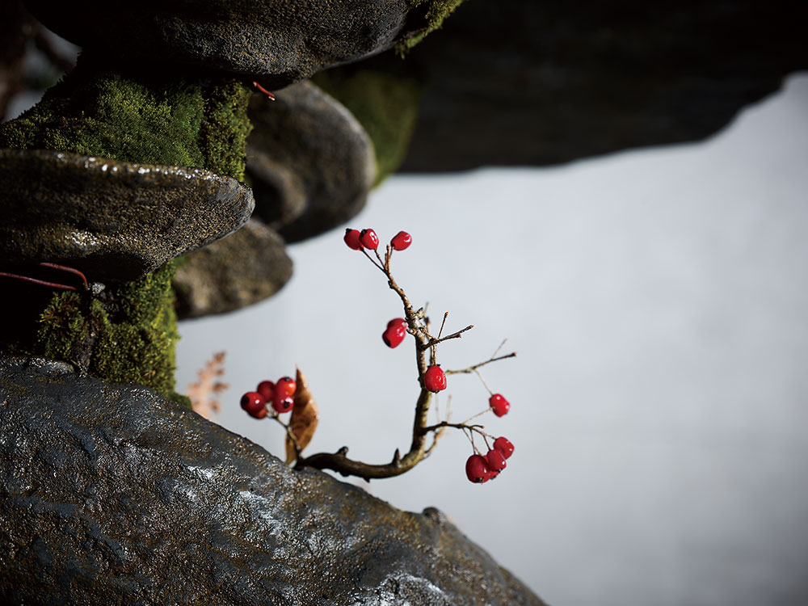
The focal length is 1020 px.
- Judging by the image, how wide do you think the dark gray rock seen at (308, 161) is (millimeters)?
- 62 mm
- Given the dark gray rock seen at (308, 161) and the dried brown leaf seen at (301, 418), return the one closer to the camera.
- the dried brown leaf
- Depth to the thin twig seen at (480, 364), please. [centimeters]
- 35.3 cm
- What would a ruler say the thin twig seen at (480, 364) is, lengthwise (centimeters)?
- 2.6 cm
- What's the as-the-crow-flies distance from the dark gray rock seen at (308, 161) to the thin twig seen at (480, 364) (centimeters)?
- 18.9 cm
